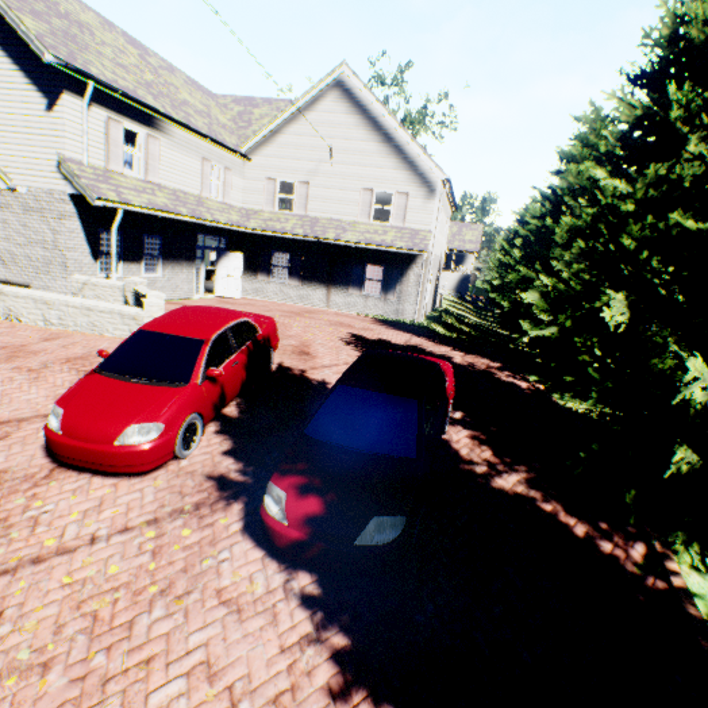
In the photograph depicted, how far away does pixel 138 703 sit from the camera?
12.5ft

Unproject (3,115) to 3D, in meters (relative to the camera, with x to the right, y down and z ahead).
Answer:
(-10.38, -7.10, 13.71)

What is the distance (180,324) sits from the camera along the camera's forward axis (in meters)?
7.97

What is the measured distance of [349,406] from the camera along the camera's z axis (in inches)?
243

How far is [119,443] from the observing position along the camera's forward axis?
6.22 m

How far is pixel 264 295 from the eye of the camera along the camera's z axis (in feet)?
76.8

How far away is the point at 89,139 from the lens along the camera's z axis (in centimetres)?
1403

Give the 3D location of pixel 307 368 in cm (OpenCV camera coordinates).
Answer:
(-110, 35, 1060)

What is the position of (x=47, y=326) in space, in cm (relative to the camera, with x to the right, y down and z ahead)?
(-767, -70, 1149)

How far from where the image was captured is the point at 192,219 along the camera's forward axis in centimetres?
1703

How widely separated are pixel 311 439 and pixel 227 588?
6.30 ft

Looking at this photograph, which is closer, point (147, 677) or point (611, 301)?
point (147, 677)

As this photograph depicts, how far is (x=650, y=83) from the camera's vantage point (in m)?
10.1

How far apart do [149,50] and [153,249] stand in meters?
11.5

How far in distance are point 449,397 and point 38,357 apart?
28.1ft

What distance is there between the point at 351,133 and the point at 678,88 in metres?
14.1

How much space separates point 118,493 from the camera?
20.4ft

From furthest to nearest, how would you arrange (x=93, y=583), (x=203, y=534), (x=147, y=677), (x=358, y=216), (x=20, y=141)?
(x=358, y=216) > (x=20, y=141) > (x=203, y=534) > (x=93, y=583) > (x=147, y=677)

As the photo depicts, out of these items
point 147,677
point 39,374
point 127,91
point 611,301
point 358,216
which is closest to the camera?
point 147,677

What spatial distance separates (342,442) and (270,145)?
20.2 meters

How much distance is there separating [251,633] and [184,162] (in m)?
18.4

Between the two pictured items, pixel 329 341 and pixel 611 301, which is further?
pixel 329 341

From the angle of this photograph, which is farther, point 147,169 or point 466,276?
point 466,276
